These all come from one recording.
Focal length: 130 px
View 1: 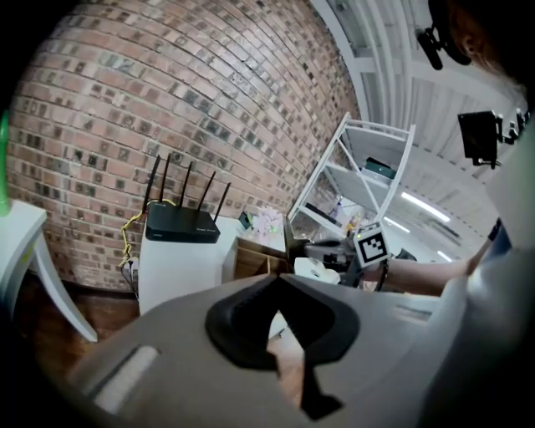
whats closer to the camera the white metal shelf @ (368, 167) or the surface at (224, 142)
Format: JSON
{"result": "surface at (224, 142)"}

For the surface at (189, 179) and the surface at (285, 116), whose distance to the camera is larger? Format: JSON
{"result": "surface at (285, 116)"}

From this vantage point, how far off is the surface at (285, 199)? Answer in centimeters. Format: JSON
{"result_cm": 98.0}

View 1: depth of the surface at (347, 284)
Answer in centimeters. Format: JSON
{"result_cm": 23.2}

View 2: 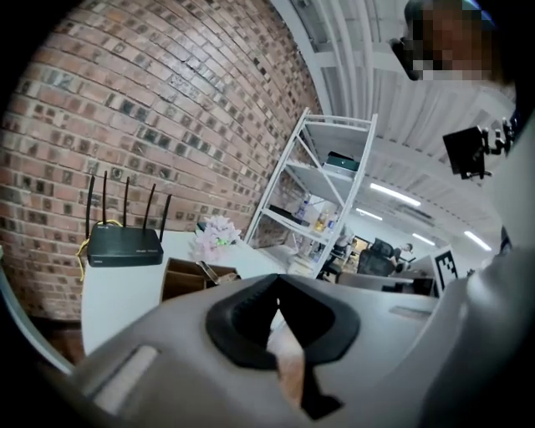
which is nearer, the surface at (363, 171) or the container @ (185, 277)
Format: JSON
{"result": "container @ (185, 277)"}

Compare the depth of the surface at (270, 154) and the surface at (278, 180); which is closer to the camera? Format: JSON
{"result": "surface at (270, 154)"}

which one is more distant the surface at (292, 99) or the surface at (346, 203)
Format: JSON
{"result": "surface at (292, 99)"}

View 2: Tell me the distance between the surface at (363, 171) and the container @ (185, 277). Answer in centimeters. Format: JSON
{"result_cm": 95.9}

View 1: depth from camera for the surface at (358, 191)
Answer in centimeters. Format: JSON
{"result_cm": 103.9}

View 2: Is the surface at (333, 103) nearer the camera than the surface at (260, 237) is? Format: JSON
{"result": false}

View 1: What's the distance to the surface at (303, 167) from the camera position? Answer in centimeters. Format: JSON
{"result_cm": 92.1}

